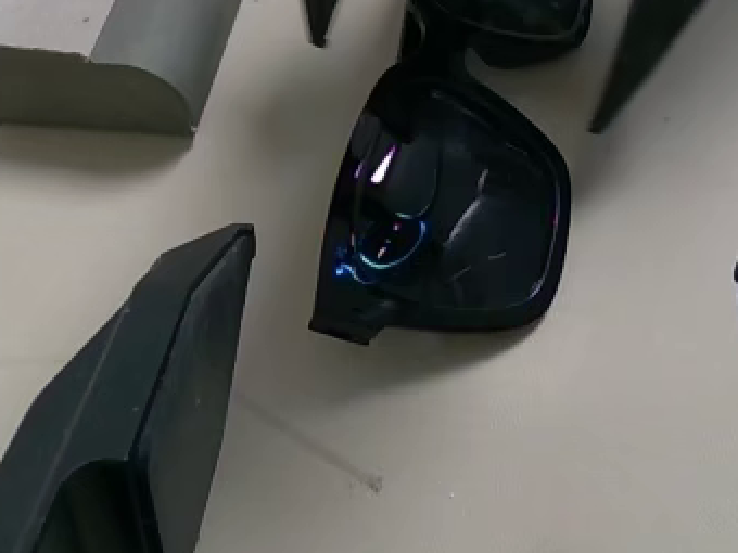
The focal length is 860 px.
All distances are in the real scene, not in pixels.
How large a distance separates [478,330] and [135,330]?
0.331ft

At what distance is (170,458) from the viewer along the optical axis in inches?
3.54

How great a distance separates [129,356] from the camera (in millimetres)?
91

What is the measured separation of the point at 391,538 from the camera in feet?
0.56

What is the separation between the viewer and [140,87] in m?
0.21

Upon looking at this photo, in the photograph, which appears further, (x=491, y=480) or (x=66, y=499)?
(x=491, y=480)

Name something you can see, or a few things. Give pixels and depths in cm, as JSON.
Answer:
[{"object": "sunglasses", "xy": [452, 211], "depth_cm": 18.4}]

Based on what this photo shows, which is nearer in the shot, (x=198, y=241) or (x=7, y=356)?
(x=198, y=241)

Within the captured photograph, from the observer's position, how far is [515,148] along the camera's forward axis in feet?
0.63

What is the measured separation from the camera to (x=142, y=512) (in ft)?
0.28

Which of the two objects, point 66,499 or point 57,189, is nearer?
point 66,499

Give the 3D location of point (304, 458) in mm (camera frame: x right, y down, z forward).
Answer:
(-13, 37, 179)

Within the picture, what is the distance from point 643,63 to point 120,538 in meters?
0.15

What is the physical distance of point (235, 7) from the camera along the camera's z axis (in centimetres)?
23.8

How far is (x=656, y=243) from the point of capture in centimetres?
19.3

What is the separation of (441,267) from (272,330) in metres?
0.04

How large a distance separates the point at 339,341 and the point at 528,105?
0.08m

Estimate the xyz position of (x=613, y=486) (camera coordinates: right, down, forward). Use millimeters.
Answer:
(48, 42, 169)
